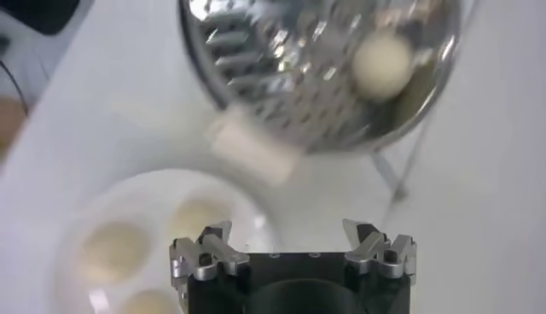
- depth at the steamer: 31 cm
- camera range to the baozi: 32 cm
- the baozi physical width: 7 cm
